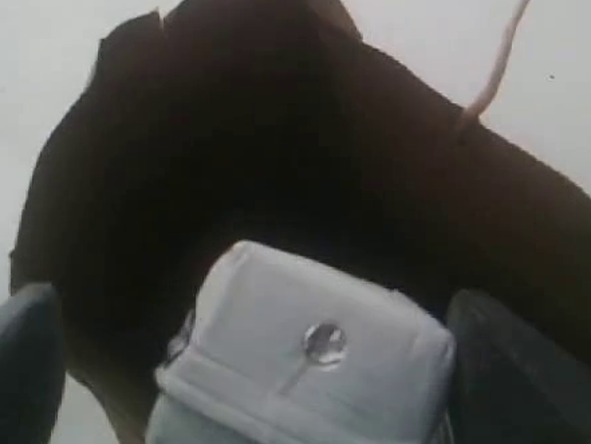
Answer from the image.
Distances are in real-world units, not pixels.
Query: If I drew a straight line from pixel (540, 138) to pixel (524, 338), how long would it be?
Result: 42.1 cm
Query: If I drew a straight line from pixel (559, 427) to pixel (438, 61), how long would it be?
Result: 45.2 cm
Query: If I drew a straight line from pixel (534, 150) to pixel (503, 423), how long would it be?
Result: 41.6 cm
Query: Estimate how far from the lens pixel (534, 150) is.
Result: 48.7 cm
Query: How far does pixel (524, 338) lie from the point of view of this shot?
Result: 10.2 cm
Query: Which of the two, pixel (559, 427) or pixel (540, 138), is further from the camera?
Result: pixel (540, 138)
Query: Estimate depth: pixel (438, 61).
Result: 50.7 cm
